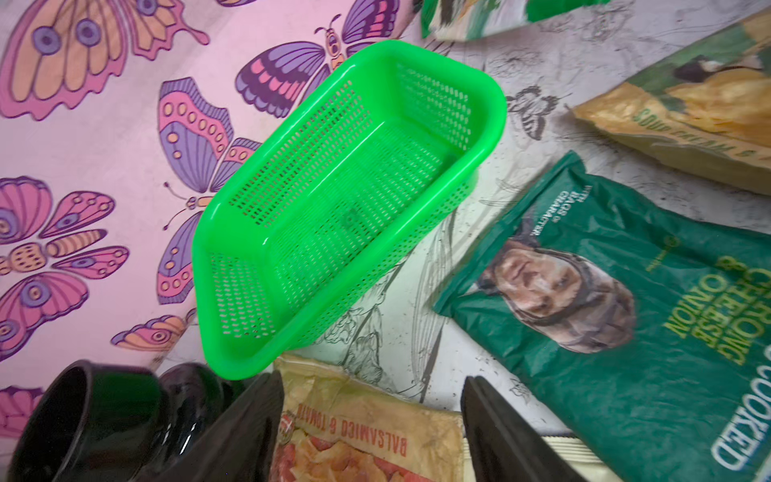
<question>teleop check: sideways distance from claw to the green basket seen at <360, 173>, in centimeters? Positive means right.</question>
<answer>-2.0</answer>
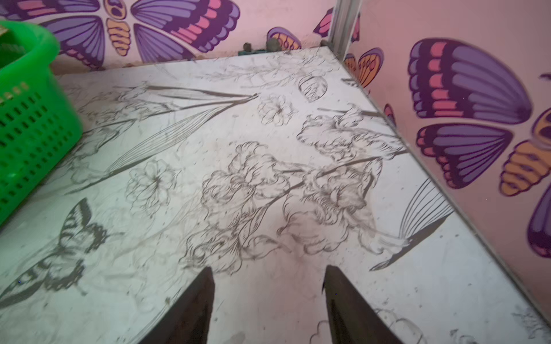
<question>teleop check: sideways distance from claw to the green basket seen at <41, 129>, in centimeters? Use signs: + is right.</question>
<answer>-22.9</answer>
